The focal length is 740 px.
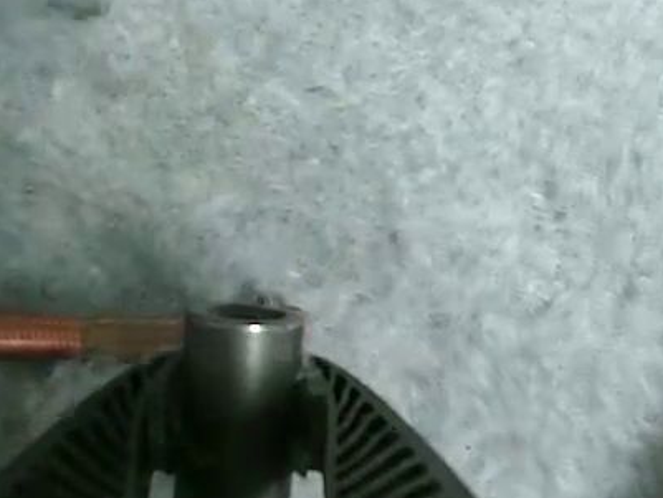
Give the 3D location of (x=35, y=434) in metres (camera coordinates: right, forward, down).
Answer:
(-0.058, 0.145, 0.037)

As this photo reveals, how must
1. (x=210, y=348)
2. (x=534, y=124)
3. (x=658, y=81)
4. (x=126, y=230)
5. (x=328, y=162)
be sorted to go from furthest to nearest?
(x=658, y=81), (x=534, y=124), (x=328, y=162), (x=126, y=230), (x=210, y=348)

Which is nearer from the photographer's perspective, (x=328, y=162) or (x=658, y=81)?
(x=328, y=162)

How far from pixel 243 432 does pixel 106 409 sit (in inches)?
0.84

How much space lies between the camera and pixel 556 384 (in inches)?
7.47

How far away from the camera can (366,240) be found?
0.621 feet

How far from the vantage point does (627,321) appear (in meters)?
0.206

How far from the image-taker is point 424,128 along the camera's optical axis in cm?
21.2

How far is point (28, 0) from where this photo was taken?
0.187m

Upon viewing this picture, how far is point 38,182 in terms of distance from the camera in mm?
167

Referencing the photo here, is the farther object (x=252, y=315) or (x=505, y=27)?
(x=505, y=27)

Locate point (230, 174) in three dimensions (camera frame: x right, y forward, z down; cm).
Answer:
(-2.5, 18.5, -1.9)

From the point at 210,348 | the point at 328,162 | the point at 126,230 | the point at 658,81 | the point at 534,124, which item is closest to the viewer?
the point at 210,348

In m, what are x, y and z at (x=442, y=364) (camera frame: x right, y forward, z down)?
(0.026, 0.181, 0.028)

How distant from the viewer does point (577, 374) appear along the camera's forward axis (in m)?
0.193

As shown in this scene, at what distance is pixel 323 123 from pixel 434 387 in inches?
2.96

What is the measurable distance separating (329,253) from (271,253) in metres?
0.015

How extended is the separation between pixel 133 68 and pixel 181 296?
0.064m

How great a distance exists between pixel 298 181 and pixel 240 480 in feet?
0.303

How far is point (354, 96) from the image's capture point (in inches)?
8.24

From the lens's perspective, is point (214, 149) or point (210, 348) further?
point (214, 149)

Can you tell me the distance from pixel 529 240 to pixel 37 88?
0.134m

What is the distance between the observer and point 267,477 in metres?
0.117
